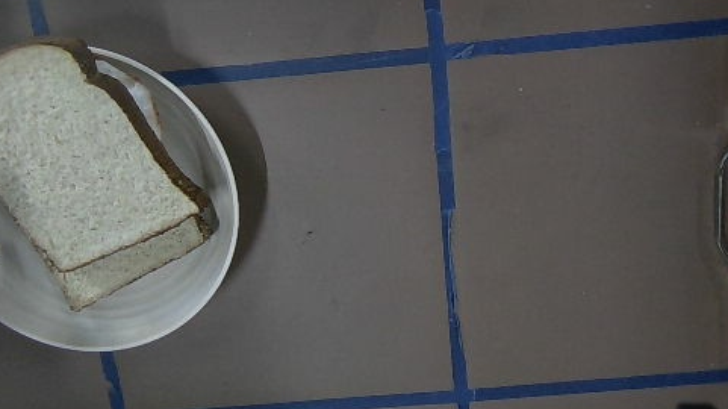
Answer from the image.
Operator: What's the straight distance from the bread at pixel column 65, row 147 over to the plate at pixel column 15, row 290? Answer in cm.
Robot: 11.6 cm.
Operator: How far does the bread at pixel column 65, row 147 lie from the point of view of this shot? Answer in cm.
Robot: 42.3 cm.
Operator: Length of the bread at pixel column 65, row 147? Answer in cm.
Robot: 15.8 cm.
